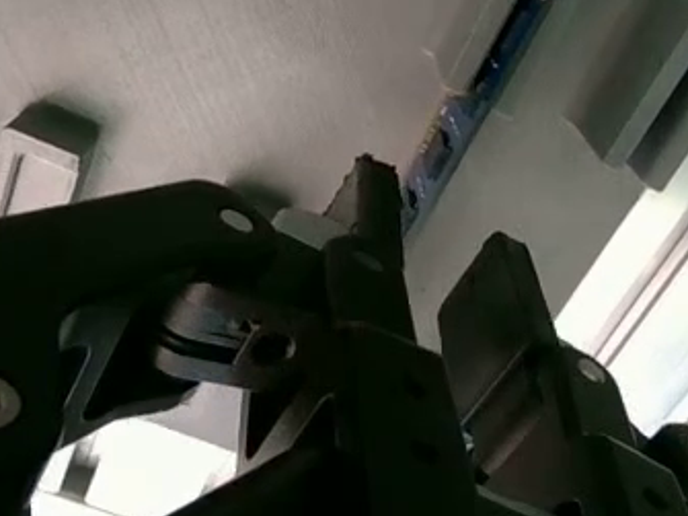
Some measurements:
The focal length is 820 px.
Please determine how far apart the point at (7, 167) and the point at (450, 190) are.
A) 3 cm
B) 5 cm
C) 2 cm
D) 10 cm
D
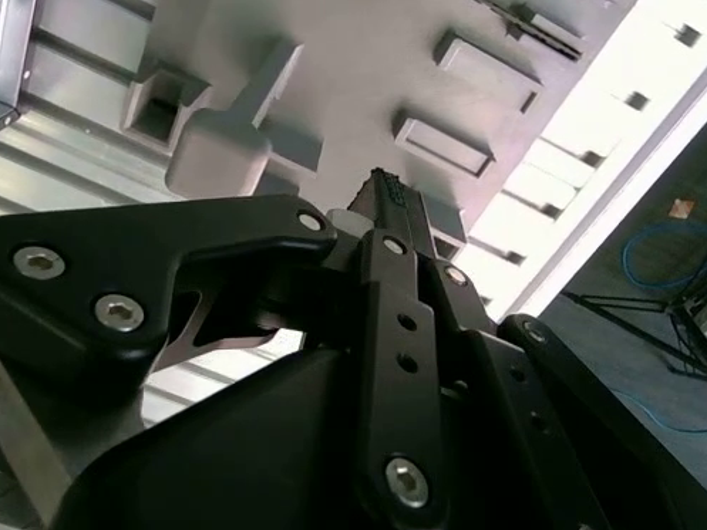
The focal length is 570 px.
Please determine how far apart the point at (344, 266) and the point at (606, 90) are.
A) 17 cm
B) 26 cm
B
